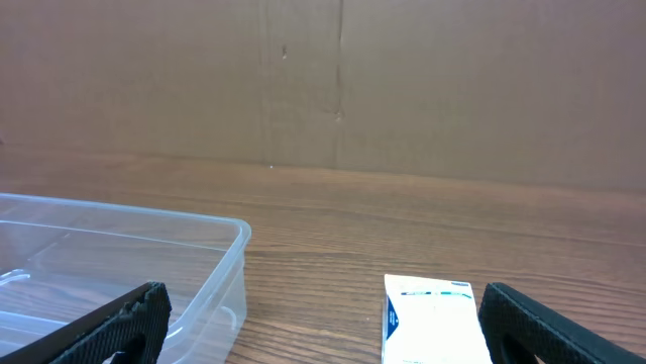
Input: Tool tip moves 10cm along its heading. Still short of the white box at pixel column 432, row 319 afterwards? Return a boolean.
Output: True
Input: In the wrist view, how should the gripper be shifted to sit in line with the white box at pixel column 432, row 319? No need to be exact.
Output: Right: 9cm; down: 15cm.
